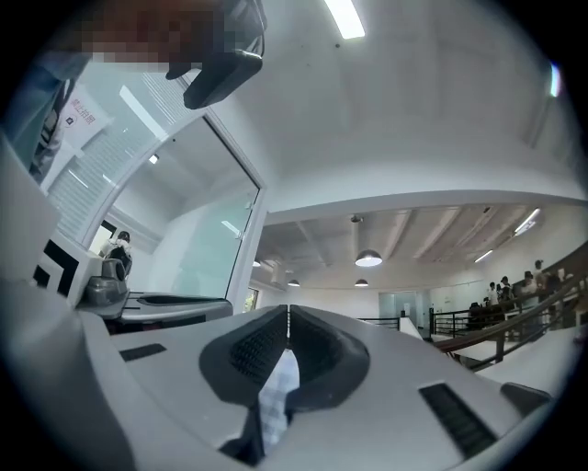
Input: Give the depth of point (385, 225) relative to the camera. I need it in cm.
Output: Approximately 380.7 cm.
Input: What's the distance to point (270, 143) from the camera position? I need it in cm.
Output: Approximately 159.7 cm.
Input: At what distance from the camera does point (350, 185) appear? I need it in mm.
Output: Approximately 1255 mm.
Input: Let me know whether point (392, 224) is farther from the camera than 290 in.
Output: Nope.
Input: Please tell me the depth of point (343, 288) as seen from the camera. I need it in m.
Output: Approximately 5.573 m.
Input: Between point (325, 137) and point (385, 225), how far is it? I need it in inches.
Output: Approximately 127.4 in.
